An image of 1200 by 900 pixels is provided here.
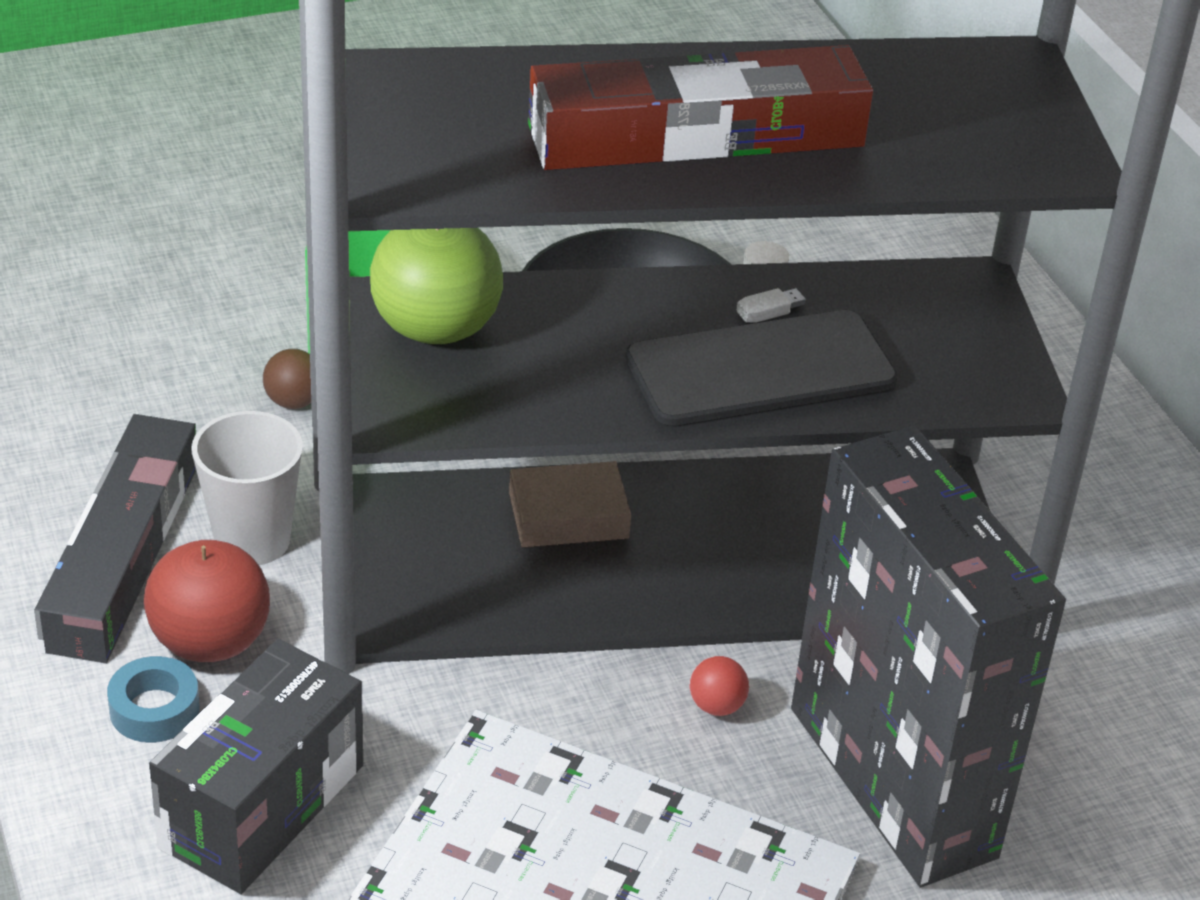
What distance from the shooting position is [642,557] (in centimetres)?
156.7

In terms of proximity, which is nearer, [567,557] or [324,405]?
[324,405]

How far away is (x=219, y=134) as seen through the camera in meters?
1.925

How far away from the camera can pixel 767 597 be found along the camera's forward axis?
60.84 inches

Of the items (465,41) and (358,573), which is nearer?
(358,573)

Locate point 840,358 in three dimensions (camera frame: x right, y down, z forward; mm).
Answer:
(147, -56, 1456)

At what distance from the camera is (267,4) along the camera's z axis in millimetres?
2062

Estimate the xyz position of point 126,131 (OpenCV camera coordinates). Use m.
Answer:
(-0.381, -0.257, 1.921)

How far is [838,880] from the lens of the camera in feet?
4.492

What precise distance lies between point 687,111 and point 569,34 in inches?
31.06

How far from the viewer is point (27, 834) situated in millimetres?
1376

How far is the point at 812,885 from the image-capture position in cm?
136.5

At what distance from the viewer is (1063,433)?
1.434 m

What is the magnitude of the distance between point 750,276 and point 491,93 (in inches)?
9.61

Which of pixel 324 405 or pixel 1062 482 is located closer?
pixel 324 405

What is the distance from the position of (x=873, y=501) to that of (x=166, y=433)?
520 mm

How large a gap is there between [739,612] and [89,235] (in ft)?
2.018
